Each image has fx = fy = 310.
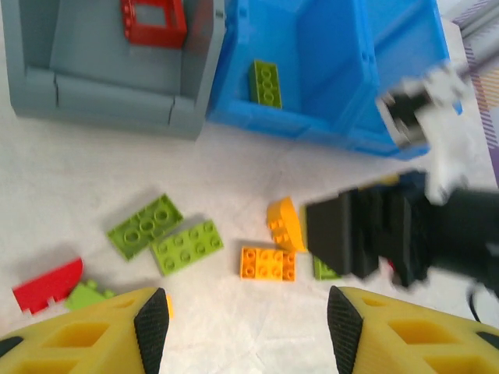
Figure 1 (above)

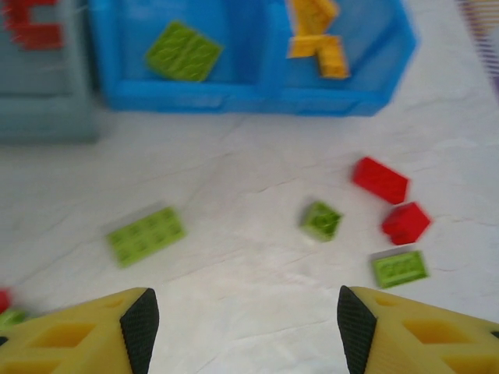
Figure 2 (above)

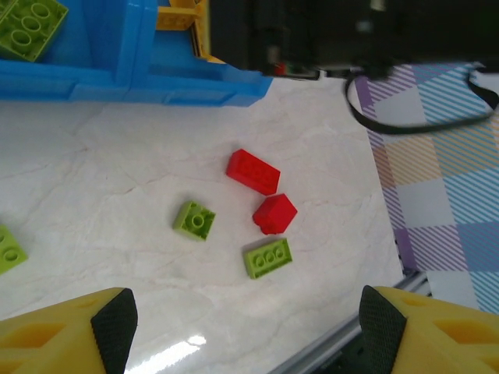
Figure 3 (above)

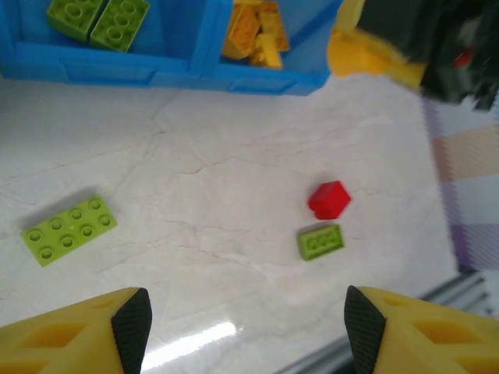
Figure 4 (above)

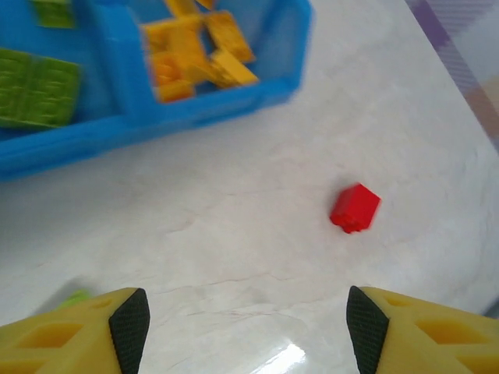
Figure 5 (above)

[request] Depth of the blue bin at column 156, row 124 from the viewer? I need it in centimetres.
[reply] 24.8 cm
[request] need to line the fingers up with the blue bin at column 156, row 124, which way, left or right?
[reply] left
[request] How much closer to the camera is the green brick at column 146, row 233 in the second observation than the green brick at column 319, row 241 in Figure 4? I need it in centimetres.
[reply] 10.8 cm
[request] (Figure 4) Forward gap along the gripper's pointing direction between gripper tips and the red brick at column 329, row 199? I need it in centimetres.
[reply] 25.8 cm
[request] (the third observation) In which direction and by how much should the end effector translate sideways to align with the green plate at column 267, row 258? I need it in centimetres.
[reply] 2.6 cm right
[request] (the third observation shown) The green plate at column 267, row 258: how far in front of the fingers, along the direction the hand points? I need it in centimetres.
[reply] 22.3 cm
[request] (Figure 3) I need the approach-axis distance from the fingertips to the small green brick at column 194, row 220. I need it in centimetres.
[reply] 20.3 cm
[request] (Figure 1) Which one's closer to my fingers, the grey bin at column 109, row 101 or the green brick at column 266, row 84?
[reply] the grey bin
